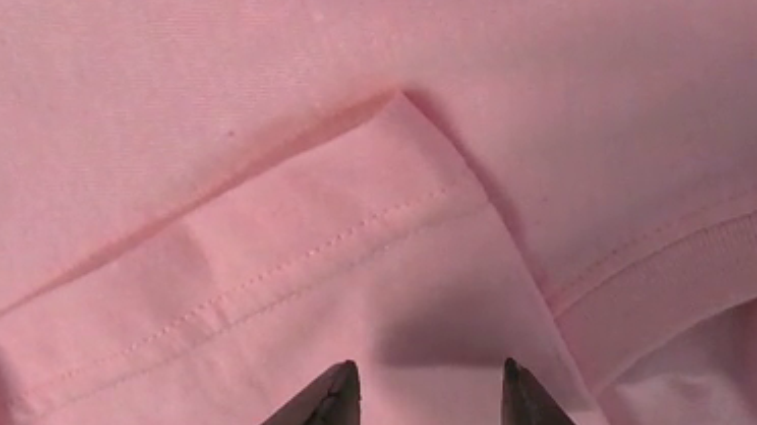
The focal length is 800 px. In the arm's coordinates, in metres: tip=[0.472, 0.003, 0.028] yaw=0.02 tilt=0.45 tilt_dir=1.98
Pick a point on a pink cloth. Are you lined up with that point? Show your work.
Pink cloth: at (192, 104)
Where the gripper would land: (439, 354)
Gap right in the picture ≈ -0.045 m
Gap up in the picture ≈ 0.048 m
Picture right, in the arm's axes = (cos(yaw), sin(yaw)) = (cos(0.02), sin(0.02)) = (1.000, 0.020)
Picture up, in the arm's axes = (-sin(yaw), cos(yaw)) = (-0.020, 1.000)
Move = gap right * picture right + gap up * picture up = -0.045 * (1.000, 0.020) + 0.048 * (-0.020, 1.000) = (-0.046, 0.047) m
Goal = tip + move = (0.472, 0.003) + (-0.046, 0.047) = (0.426, 0.050) m
Distance to move = sqrt((-0.046)^2 + 0.047^2) = 0.066 m
Lined up (within 0.02 m)? 0.066 >= 0.02, so no
